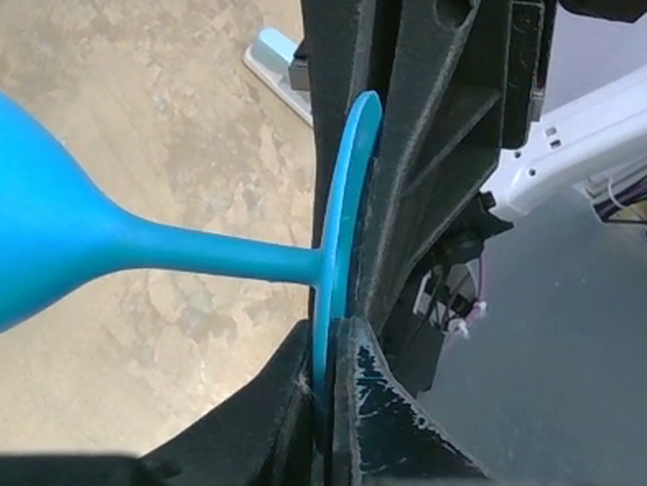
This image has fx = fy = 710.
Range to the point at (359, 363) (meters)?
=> 0.117 m
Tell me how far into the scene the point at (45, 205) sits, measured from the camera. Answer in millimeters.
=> 148 mm
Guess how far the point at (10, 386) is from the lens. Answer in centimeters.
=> 47.0 cm
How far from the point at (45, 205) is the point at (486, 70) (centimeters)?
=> 11.0 cm
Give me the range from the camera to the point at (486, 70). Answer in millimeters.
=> 180 mm
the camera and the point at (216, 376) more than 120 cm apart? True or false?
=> false
